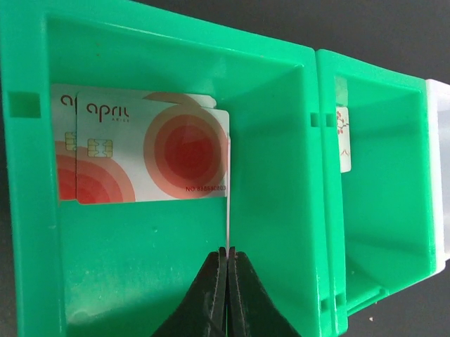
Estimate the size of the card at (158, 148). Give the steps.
Real span ≈ 8.2 cm
Edges: (77, 147), (227, 149)
Span in pixels = √((227 - 77)² + (149 - 147)²) = 150 px
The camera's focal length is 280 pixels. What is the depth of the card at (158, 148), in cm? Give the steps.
Distance = focal length × real span / span in pixels = 280 × 8.2 / 150 = 15.3 cm
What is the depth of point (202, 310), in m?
0.056
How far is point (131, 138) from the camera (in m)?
0.141
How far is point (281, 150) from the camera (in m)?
0.142
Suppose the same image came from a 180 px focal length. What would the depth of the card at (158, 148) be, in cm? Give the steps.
Distance = focal length × real span / span in pixels = 180 × 8.2 / 150 = 9.8 cm
